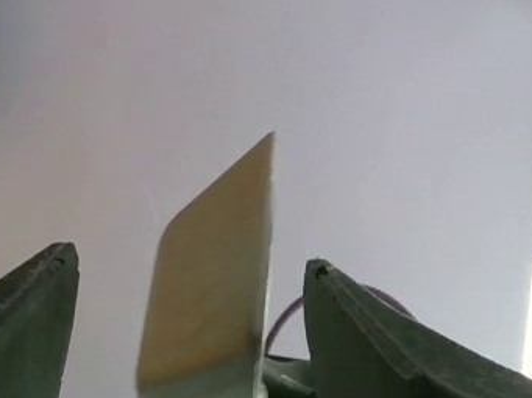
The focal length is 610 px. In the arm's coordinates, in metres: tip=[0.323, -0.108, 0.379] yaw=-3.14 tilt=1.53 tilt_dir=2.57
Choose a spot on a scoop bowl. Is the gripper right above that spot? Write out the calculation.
Scoop bowl: pixel (212, 314)
Where the gripper would land: (187, 254)
Error right in the image ~ -0.014 m, ignoring height (the point only appears right of the landing spot because of the viewpoint)
Error up in the image ~ -0.007 m
Image right, in the arm's axes = (cos(yaw), sin(yaw)) = (cos(-3.14), sin(-3.14)) = (-1.000, -0.002)
Image up, in the arm's axes = (-sin(yaw), cos(yaw)) = (0.002, -1.000)
Move = error right * image right + error up * image up = -0.014 * (-1.000, -0.002) + (-0.007) * (0.002, -1.000) = (0.014, 0.007) m
Target = tip + move = (0.323, -0.108) + (0.014, 0.007) = (0.337, -0.101) m
Distance to move = sqrt(0.014**2 + 0.007**2) = 0.016 m
Lined up (within 0.02 m)? 0.016 < 0.02, so yes
